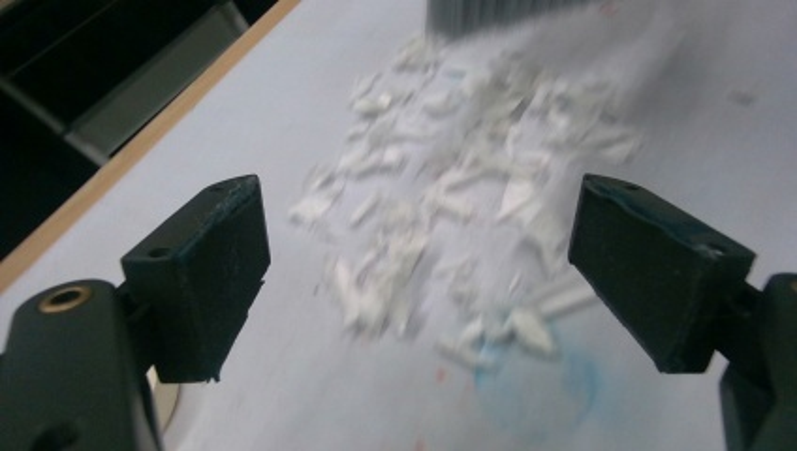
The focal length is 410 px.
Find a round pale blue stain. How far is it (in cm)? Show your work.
Position in the image: (534, 395)
Edges: (478, 395), (594, 395)
Size in pixels = 594 - 478 = 116 px
Physical size ≈ 4.3 cm
Depth = focal length * physical size / size in pixels = 410 * 4.3 / 116 = 15.2 cm
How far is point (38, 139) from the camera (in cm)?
127.5
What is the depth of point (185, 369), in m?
0.075
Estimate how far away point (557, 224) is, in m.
0.193
